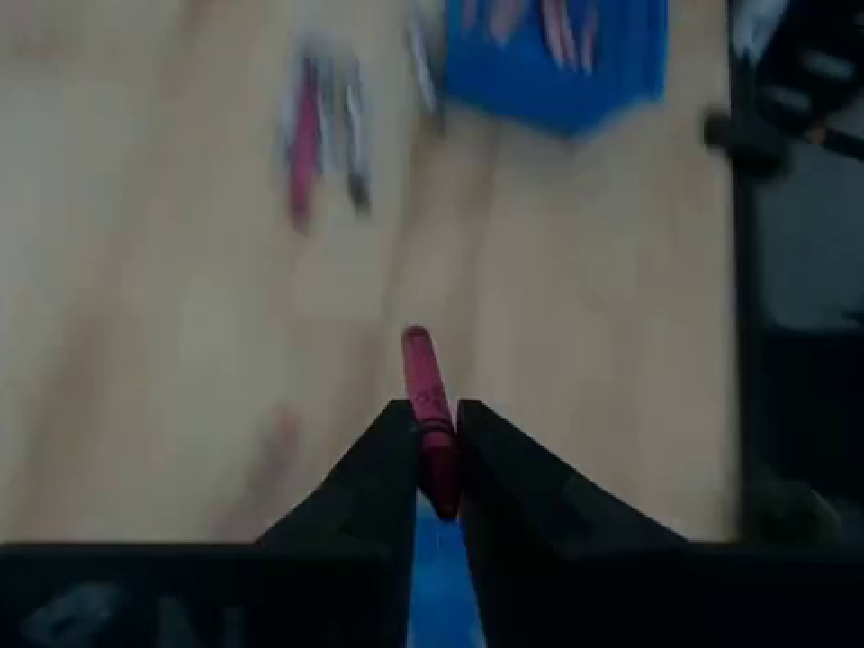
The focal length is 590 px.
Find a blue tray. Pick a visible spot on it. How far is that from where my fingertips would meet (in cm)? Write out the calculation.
Where the fingertips would meet: pixel (438, 431), depth ≈ 11.0 cm
Blue tray: pixel (506, 80), depth ≈ 29.7 cm
Ahead = object depth - fingertip depth = 29.7 - 11.0 = 18.7 cm
Right of the fingertips ≈ 5.2 cm
Down from the fingertips ≈ -14.7 cm
Distance = √(ahead² + right² + down²) = √(18.7² + 5.2² + (-14.7)²) = 24.3 cm
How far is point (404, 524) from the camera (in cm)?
6.4
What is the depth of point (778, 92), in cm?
38.7
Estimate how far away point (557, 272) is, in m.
0.32
